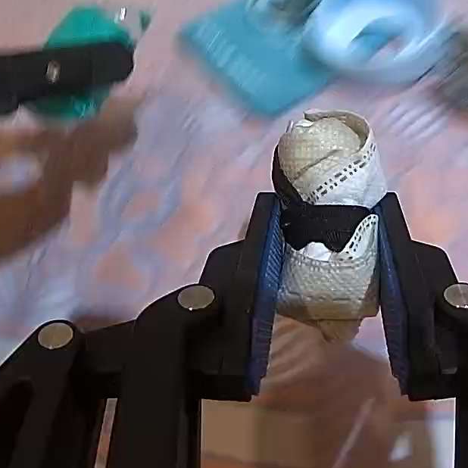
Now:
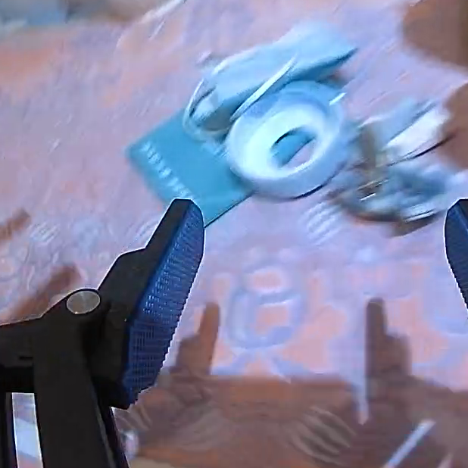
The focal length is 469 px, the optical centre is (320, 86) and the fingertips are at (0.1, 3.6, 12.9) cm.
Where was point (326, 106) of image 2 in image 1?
[420, 0]
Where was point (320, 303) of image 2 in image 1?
[423, 205]
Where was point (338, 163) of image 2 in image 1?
[435, 59]
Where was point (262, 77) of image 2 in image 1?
out of view
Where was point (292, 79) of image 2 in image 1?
out of view
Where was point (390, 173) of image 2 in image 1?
out of view
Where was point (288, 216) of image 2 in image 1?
[377, 110]
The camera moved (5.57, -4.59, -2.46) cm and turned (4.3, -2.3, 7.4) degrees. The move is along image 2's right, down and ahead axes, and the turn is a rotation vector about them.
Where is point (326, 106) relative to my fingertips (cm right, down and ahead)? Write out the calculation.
In image 1: (420, 0)
Lens distortion: small
Without the rotation = (420, 0) rotated by (-4.3, 2.3, -7.4) degrees = (429, 22)
Shift in x = 429 - 326 = 103 px
Pixels from centre = 429 - 320 = 109 px
Depth = (focal length · move right - pixels from centre · move ahead) / shift = (469 · 5.57 - 109 · (-2.46)) / 103 = (2612.33 - (-268.14)) / 103 = 2880.47 / 103 = 28.0 cm
Right of the camera = (x - centre x) · depth / focal length = (326 - 320) · 28.0 / 469 = 0.4 cm
Down from the camera = (y - centre y) · depth / focal length = (106 - 86) · 28.0 / 469 = 1.2 cm
Offset = (right, down, depth) - fingertips = (0.4, 1.2, 28.0) - (0.1, 3.6, 12.9) = (0.3, -2.4, 15.1) cm
Would closing now pinch that exact spot? no
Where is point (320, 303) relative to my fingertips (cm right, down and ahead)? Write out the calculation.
In image 1: (423, 205)
Lens distortion: large, but it mostly cancels out here
Without the rotation = (423, 205) rotated by (-4.3, 2.3, -7.4) degrees = (463, 229)
Shift in x = 463 - 320 = 143 px
Pixels from centre = 463 - 320 = 143 px
Depth = (focal length · move right - pixels from centre · move ahead) / shift = (469 · 5.57 - 143 · (-2.46)) / 143 = (2612.33 - (-351.78)) / 143 = 2964.11 / 143 = 20.7 cm
Right of the camera ≈ 0.0 cm
Down from the camera ≈ 10.4 cm
Offset = (right, down, depth) - fingertips = (0.0, 10.4, 20.7) - (0.1, 3.6, 12.9) = (-0.1, 6.8, 7.8) cm
Would closing now pinch that exact spot? no
